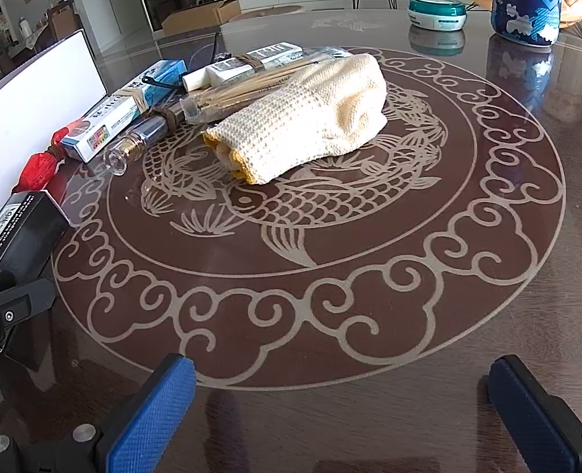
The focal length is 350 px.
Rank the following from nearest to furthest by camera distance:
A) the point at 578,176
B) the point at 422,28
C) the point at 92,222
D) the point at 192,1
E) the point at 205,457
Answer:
1. the point at 205,457
2. the point at 578,176
3. the point at 92,222
4. the point at 422,28
5. the point at 192,1

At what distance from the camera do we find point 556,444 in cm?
5.3

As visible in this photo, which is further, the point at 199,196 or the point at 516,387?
the point at 199,196

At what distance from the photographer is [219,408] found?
0.386 ft

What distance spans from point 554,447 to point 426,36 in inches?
15.84

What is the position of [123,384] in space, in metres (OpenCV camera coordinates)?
(-0.075, 0.062, 0.131)

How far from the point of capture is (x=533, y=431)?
6.5 centimetres

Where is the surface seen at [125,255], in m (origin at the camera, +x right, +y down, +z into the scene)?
(-0.094, 0.009, 0.182)

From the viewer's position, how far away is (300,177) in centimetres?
19.3

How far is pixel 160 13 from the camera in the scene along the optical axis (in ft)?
9.60

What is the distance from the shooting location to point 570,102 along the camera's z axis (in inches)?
8.27

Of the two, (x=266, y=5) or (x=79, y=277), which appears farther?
(x=266, y=5)

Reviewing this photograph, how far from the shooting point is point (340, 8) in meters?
2.33

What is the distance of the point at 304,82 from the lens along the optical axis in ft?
0.61

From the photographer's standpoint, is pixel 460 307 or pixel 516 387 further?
pixel 460 307

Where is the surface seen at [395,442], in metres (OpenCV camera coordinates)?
(0.033, 0.068, 0.097)

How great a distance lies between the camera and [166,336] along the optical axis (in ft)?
0.47

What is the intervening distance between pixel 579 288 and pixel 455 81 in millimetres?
201

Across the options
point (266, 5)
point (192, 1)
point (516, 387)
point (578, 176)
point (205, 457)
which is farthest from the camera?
point (192, 1)

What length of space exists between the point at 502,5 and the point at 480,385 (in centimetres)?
40.7

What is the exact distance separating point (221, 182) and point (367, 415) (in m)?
0.15

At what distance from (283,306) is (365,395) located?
0.05 m

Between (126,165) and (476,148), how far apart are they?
0.796 feet
